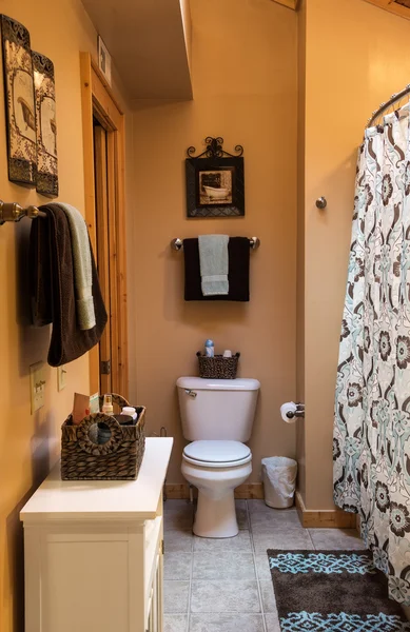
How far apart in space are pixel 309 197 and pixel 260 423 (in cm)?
135

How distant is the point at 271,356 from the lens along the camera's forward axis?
3145 mm

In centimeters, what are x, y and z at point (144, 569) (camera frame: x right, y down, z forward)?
(-14, 59, 123)

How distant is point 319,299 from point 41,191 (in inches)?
68.8

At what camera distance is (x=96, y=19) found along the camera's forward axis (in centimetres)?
202

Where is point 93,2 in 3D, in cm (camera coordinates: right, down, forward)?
(-40, -112, 189)

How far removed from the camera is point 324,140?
271 centimetres

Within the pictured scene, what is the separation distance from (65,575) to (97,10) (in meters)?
1.87

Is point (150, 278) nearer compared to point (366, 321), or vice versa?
point (366, 321)

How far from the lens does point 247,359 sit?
3.16 metres

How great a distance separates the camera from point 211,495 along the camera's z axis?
2.67m

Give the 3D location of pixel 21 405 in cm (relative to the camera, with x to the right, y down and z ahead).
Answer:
(-43, 21, 124)

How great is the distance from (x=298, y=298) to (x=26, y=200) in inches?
77.4

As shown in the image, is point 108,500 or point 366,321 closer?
point 108,500

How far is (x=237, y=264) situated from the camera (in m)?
2.99

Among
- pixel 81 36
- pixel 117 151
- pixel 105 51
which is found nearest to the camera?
pixel 81 36

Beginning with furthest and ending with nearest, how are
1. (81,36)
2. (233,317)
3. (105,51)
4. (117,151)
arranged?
(233,317) > (117,151) > (105,51) > (81,36)

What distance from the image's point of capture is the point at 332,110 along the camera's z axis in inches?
106

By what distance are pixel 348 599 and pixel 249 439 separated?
3.78ft

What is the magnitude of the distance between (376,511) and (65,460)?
4.84 feet

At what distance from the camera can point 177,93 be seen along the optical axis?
9.71 ft

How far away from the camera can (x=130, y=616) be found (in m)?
1.21
